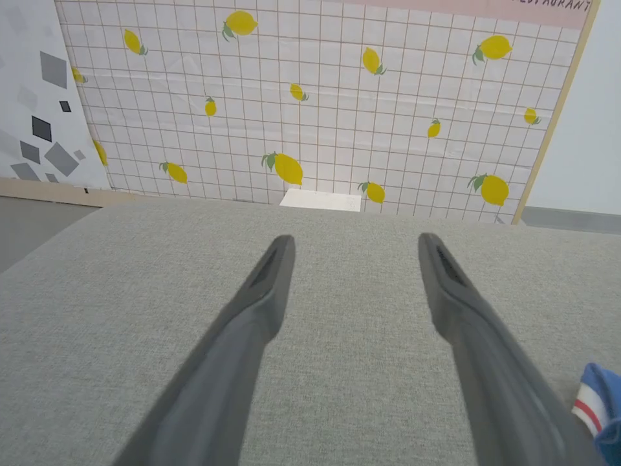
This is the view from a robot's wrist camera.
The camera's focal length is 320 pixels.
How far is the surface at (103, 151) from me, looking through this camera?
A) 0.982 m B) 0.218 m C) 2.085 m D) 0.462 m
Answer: A) 0.982 m
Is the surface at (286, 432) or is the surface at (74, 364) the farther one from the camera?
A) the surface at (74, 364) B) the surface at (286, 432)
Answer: A) the surface at (74, 364)
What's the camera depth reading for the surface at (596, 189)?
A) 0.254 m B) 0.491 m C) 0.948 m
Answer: C) 0.948 m
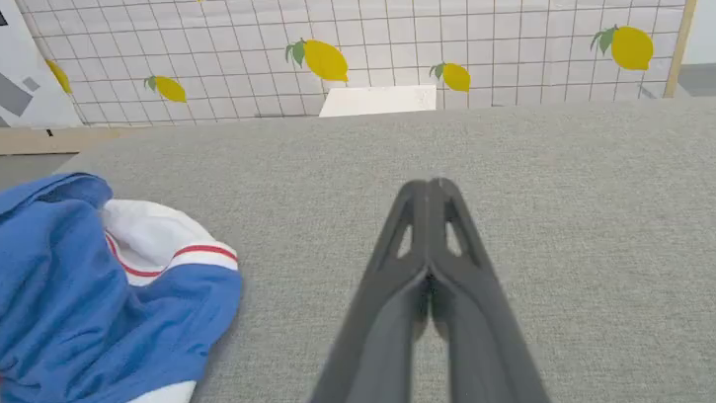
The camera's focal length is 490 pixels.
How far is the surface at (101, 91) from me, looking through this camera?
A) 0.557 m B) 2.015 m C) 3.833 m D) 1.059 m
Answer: D) 1.059 m
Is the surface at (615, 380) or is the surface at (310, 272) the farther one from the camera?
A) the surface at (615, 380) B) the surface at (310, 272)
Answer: B) the surface at (310, 272)
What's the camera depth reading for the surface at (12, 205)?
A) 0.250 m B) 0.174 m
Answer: A) 0.250 m
